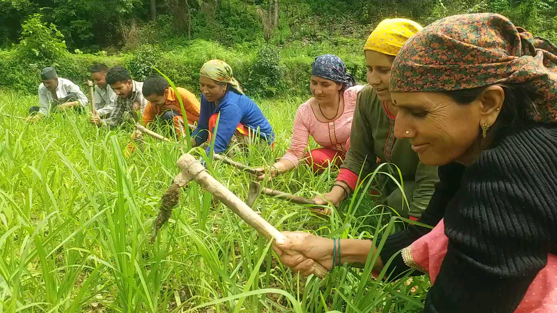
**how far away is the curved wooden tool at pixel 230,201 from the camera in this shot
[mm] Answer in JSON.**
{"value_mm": 1013}

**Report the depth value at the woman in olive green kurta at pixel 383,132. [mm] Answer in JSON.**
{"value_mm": 1574}

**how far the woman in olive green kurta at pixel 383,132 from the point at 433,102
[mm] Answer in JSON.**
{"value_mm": 633}

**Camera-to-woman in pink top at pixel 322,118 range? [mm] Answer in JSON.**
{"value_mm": 2087}

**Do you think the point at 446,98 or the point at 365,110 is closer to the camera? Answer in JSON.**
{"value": "point at 446,98"}

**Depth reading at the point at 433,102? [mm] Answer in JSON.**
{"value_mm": 943}

